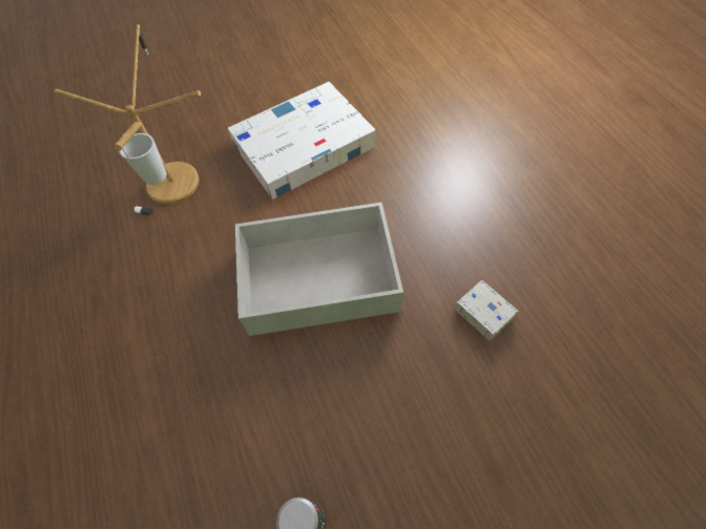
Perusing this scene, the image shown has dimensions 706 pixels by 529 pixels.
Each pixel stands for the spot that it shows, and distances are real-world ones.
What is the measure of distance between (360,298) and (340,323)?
0.299 ft

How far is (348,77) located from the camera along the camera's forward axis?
1.197 m

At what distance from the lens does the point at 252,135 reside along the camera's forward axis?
3.366 feet

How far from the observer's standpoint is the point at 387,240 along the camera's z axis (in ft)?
2.764

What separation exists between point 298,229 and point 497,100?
0.619 meters

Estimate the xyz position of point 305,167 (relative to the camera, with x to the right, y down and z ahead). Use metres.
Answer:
(-0.103, -0.210, 0.983)

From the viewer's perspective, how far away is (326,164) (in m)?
1.015

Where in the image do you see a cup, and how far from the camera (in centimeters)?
[147, 162], 86.3 centimeters

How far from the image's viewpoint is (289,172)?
38.10 inches

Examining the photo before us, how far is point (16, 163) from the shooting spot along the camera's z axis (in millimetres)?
1084

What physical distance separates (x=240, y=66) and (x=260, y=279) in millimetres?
672

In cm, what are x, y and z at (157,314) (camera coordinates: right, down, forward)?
(-37.6, 9.6, 87.1)

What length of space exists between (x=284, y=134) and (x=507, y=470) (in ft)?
2.610

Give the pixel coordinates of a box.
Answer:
(485, 310)

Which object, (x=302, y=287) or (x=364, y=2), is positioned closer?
(x=302, y=287)

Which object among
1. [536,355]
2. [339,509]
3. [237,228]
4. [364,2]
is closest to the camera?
[339,509]

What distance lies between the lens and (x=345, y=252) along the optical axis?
923mm

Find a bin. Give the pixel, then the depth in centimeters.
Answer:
(315,269), 90.6 centimeters

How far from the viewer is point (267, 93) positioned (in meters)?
1.175

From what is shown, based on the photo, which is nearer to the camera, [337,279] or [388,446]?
[388,446]
